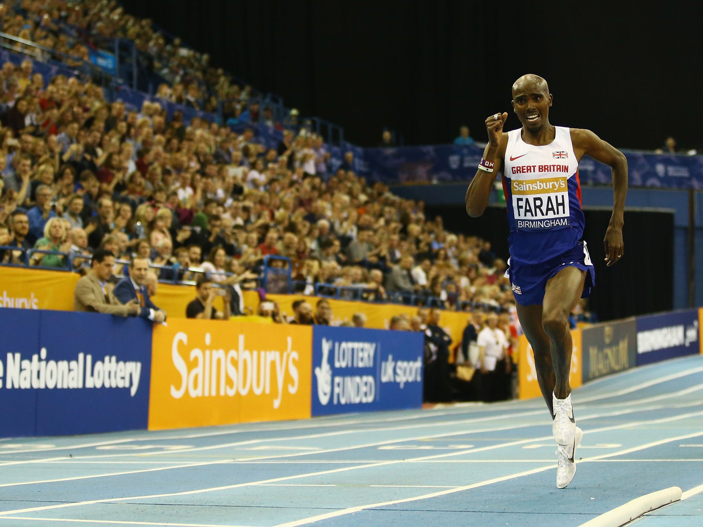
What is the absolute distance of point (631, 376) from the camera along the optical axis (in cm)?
2483

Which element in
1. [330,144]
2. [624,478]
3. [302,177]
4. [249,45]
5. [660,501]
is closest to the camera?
[660,501]

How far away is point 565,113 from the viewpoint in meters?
34.7

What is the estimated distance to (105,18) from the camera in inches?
903

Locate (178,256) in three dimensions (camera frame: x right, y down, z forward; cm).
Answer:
(-239, -10, 1333)

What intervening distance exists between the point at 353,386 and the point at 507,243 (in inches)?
710

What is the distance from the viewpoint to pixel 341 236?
781 inches

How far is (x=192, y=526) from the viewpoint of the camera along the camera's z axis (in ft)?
14.1

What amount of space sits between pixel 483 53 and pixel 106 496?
1214 inches

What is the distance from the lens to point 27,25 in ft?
60.7

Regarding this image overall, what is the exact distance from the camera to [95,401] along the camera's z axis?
34.6ft

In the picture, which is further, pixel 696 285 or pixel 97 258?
pixel 696 285

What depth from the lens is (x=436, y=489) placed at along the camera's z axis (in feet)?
18.3

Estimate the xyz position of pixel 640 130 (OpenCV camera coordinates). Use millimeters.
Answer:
(10452, -4807, 34906)

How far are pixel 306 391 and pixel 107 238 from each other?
4201 mm

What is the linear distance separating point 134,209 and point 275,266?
9.05 feet

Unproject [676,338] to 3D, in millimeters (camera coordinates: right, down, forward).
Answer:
(9934, 2280, 29500)

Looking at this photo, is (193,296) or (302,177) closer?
(193,296)

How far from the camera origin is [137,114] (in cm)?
1770

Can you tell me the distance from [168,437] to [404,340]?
723cm

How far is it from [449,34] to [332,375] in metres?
22.3

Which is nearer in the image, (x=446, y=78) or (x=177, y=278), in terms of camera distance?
(x=177, y=278)

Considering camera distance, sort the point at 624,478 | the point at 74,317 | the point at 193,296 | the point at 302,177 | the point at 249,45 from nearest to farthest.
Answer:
1. the point at 624,478
2. the point at 74,317
3. the point at 193,296
4. the point at 302,177
5. the point at 249,45
